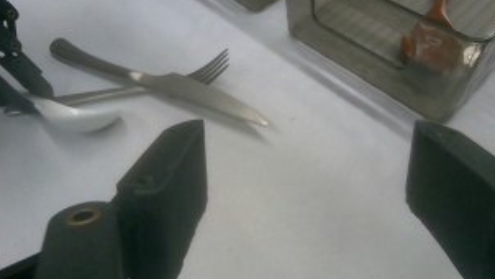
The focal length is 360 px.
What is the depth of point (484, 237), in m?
0.071
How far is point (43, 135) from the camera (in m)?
0.270
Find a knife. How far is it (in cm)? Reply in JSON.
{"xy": [174, 84], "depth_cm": 27.8}
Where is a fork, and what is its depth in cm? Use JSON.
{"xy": [207, 74], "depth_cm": 28.4}
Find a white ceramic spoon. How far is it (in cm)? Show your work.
Location: (71, 118)
Opposite edges: (37, 111), (110, 123)
Apparent span = √((110 - 37)² + (123 - 111)²) = 74 px
Actual span ≈ 5.8 cm
Distance = focal length · actual span / apparent span = 360 · 5.8 / 74 = 28.2 cm
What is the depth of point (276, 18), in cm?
32.7
